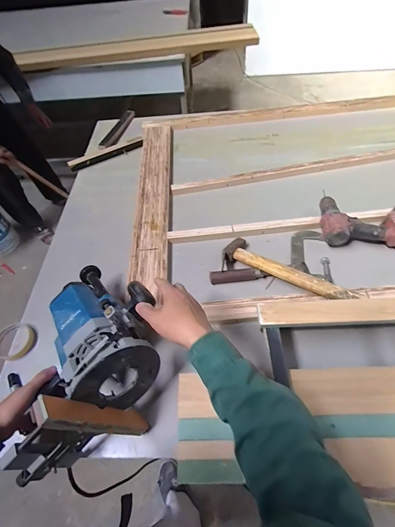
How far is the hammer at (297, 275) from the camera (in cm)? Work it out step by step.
Opposite edges: (222, 250), (360, 296)
True span parallel to the image plane ≈ 36.2 cm
Span in the image = √((360 − 222)² + (296 − 250)²) = 145 px
Focal length ≈ 270 px
Depth = focal length × true span / span in the image = 270 × 36.2 / 145 = 67.4 cm
